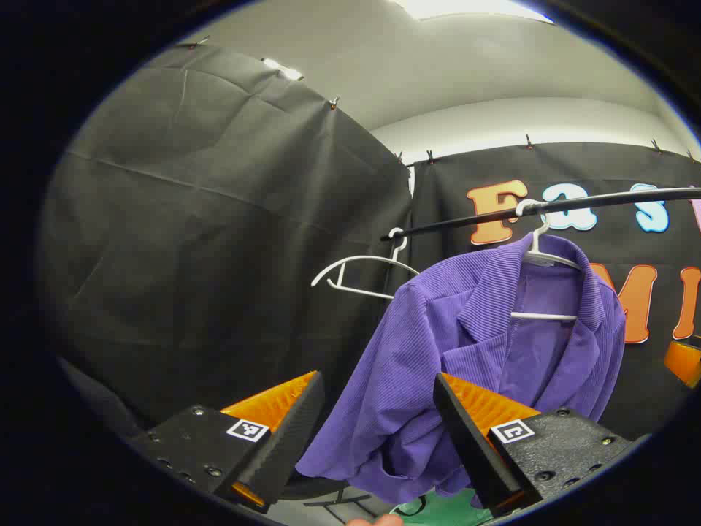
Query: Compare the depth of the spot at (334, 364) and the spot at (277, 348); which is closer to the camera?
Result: That would be the spot at (277, 348).
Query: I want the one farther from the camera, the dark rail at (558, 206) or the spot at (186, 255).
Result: The spot at (186, 255).
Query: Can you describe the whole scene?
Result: A purple ribbed jacket hangs on a white hanger from a dark rail, with an empty white hanger beside it. Black sheets cover the walls behind, and colourful cut-out letters are fixed to the one on the right. The two jaws of a gripper, with orange parts and small black-and-white markers, reach in from the bottom.
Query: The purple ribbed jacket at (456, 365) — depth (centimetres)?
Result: About 24.5cm from the camera.
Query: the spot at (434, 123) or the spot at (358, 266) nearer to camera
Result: The spot at (358, 266) is the nearer one.
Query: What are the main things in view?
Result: A purple jacket, white hangers, a dark rail, black sheets, colourful letters and gripper jaws.
